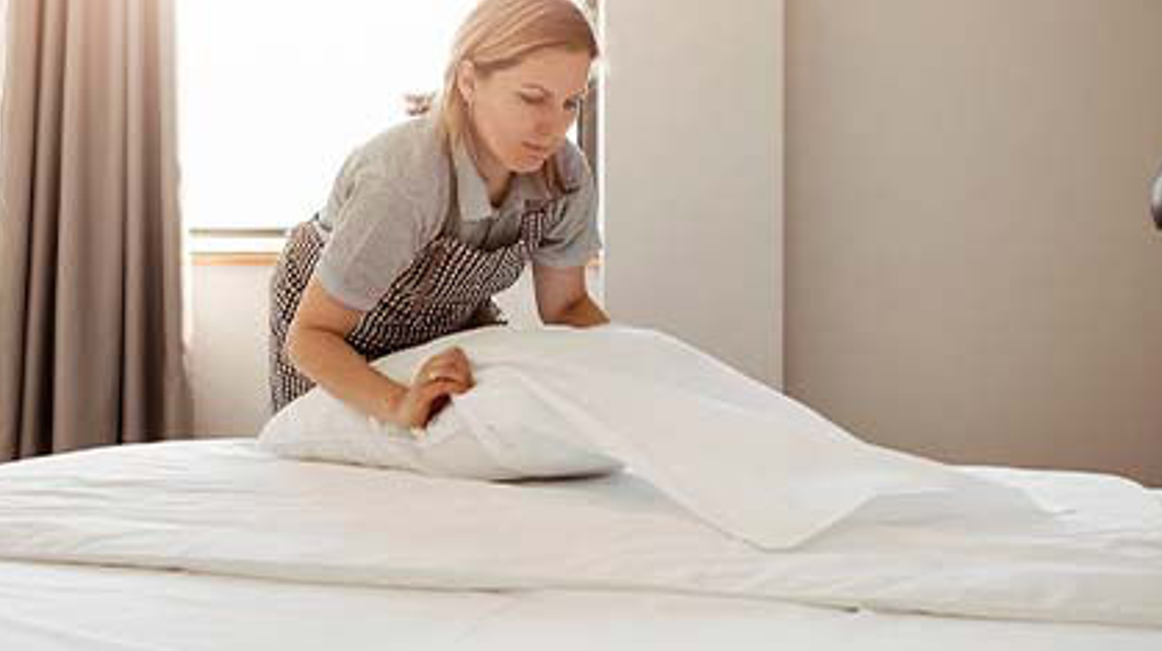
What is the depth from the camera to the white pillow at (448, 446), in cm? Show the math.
Opposite edges: (257, 439), (593, 442)
Actual span across the line of sight ≈ 32.1 cm
Span in pixels = √((593 − 257)² + (442 − 439)²) = 336 px
Focal length ≈ 1520 px
Depth = focal length × actual span / span in pixels = 1520 × 32.1 / 336 = 145.2 cm
